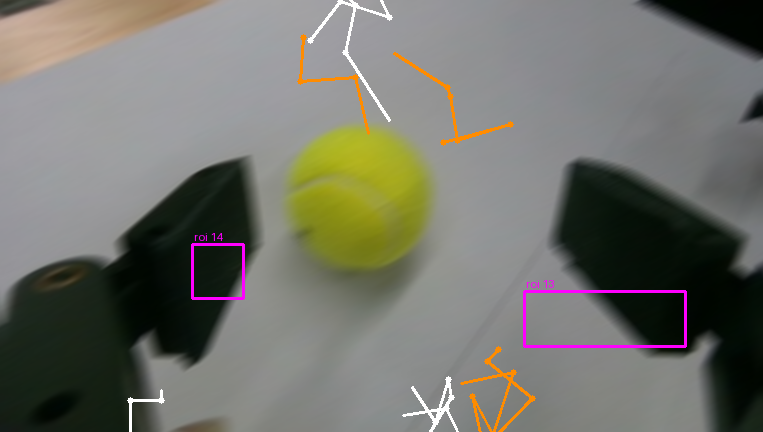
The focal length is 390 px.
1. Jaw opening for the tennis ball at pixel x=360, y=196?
2.4 inches wide.
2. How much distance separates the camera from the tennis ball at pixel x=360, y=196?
About 6.1 inches from the camera.
